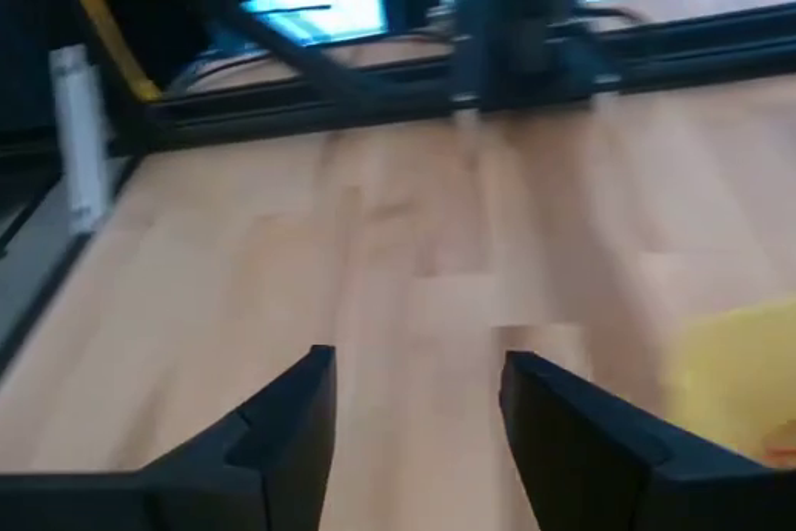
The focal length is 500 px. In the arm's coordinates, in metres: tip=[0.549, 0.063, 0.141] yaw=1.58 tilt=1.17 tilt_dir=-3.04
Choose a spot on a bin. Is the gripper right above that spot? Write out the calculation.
Bin: at (767, 377)
Where the gripper would land: below the picture
Gap right in the picture ≈ 0.124 m
Gap up in the picture ≈ 0.050 m
Picture right, in the arm's axes = (cos(yaw), sin(yaw)) = (cos(1.58), sin(1.58)) = (-0.009, 1.000)
Picture up, in the arm's axes = (-sin(yaw), cos(yaw)) = (-1.000, -0.009)
Move = gap right × picture right + gap up × picture up = 0.124 × (-0.009, 1.000) + 0.050 × (-1.000, -0.009) = (-0.051, 0.124) m
New position = tip + move = (0.549, 0.063) + (-0.051, 0.124) = (0.498, 0.187) m
Length of the move = √((-0.051)² + 0.124²) = 0.134 m
Lined up (within 0.02 m)? 0.134 ≥ 0.02, so no
